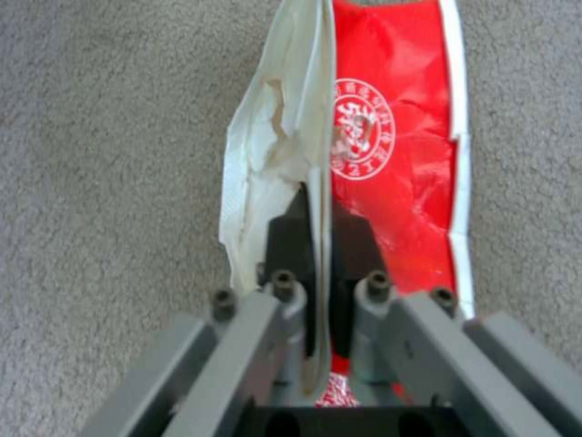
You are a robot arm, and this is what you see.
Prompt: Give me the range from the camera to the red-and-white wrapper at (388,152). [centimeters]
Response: 12.8 cm

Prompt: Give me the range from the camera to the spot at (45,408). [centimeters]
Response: 12.7 cm

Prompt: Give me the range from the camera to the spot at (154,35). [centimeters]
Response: 15.6 cm

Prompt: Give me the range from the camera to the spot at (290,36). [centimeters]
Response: 12.7 cm

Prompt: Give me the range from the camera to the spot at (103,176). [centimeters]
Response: 14.4 cm

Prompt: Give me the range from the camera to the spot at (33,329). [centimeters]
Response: 13.3 cm

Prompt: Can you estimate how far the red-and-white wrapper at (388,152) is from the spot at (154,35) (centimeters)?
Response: 12.9 cm

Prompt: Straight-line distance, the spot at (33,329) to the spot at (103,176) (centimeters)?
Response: 6.0 cm

